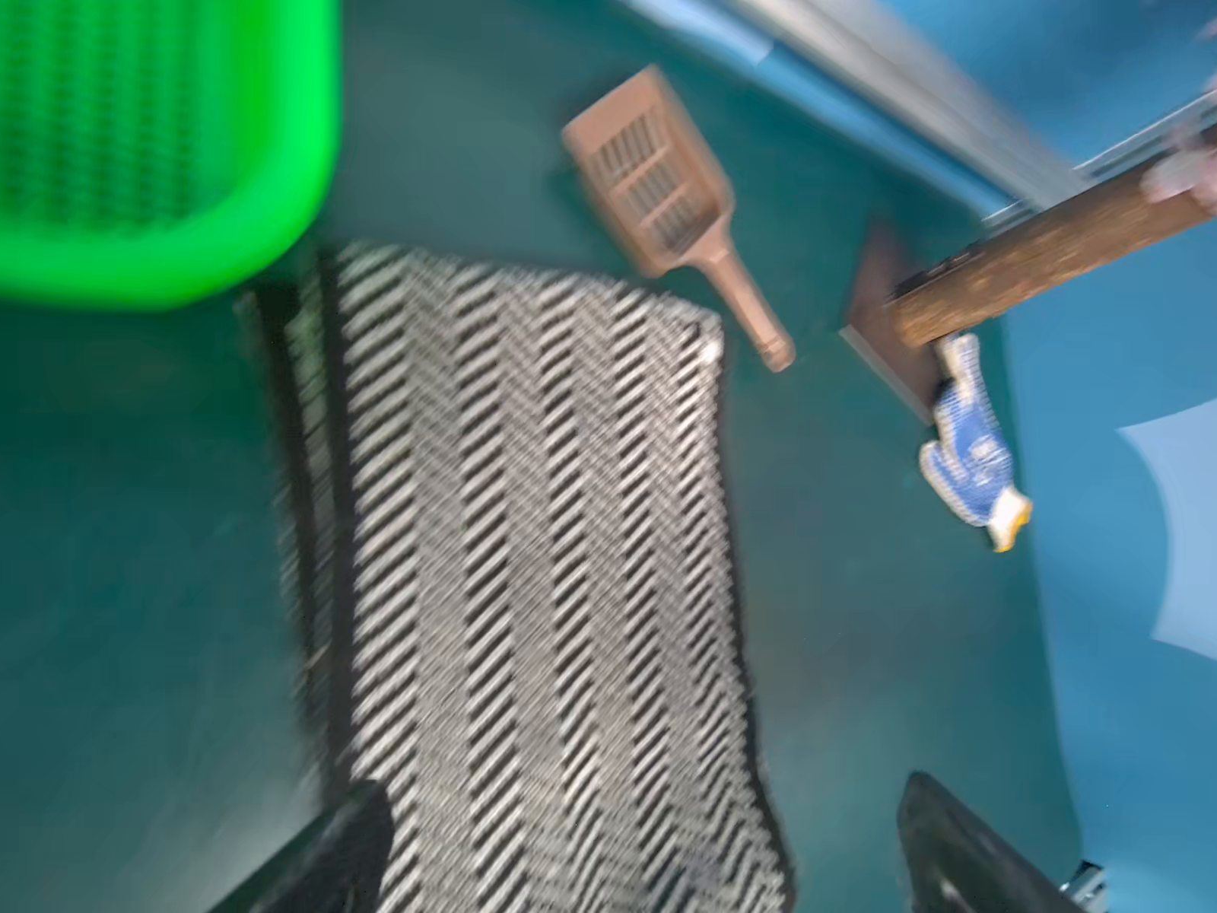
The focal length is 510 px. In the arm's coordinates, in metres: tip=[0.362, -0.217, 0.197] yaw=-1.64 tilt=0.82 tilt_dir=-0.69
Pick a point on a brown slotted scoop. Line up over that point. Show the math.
Brown slotted scoop: at (654, 176)
Going straight down, the gripper lands at: (449, 647)
Offset right in the image ≈ 0.106 m
Offset up in the image ≈ 0.266 m
Image right, in the arm's axes = (cos(yaw), sin(yaw)) = (cos(-1.64), sin(-1.64)) = (-0.069, -0.998)
Image up, in the arm's axes = (-sin(yaw), cos(yaw)) = (0.998, -0.069)
Move = offset right × image right + offset up × image up = 0.106 × (-0.069, -0.998) + 0.266 × (0.998, -0.069) = (0.258, -0.124) m
Target = tip + move = (0.362, -0.217) + (0.258, -0.124) = (0.620, -0.341) m
Length of the move = √(0.258² + (-0.124)²) = 0.286 m
Lined up to begin with (within 0.02 m)? 0.286 ≥ 0.02, so no
